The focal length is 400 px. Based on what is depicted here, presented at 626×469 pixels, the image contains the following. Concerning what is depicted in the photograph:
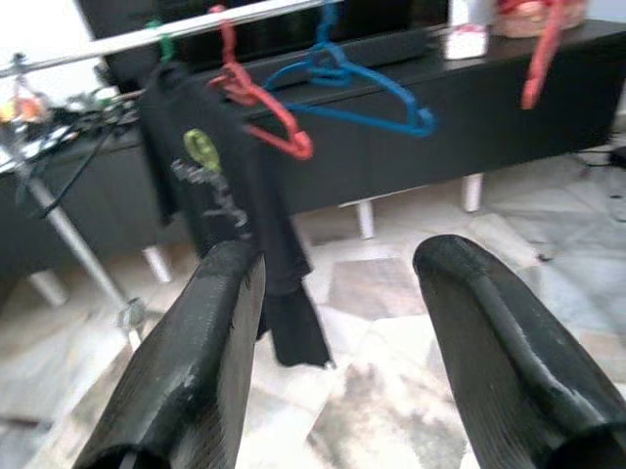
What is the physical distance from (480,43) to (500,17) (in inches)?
8.95

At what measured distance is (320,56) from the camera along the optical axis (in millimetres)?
636

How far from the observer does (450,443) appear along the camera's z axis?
841 millimetres

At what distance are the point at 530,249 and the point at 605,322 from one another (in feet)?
1.014

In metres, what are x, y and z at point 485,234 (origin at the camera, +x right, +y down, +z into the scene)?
(0.560, -0.003, 1.332)

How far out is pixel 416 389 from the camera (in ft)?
3.096

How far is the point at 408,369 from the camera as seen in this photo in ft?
3.241

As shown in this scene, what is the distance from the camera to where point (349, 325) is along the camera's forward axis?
3.673 feet

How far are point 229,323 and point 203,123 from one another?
58.6 cm

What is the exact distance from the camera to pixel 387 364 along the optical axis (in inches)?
39.63

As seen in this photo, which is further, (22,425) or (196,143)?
(22,425)

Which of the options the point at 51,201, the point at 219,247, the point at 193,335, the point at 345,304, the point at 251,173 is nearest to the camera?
the point at 193,335

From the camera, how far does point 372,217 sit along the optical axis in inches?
53.98

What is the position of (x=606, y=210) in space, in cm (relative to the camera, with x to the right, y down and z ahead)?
(96.4, -8.2, 132.7)

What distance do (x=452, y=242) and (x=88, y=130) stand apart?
4.158 ft

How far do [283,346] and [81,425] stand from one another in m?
0.596

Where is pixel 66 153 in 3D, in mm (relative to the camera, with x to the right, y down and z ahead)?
(-644, -208, 1015)

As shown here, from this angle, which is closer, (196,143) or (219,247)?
(219,247)

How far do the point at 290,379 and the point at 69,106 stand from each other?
3.641ft

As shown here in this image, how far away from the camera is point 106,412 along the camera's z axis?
0.061 m

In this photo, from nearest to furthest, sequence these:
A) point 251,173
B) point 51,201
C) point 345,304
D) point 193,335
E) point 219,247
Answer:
point 193,335, point 219,247, point 251,173, point 51,201, point 345,304

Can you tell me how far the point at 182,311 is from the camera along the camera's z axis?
0.067m
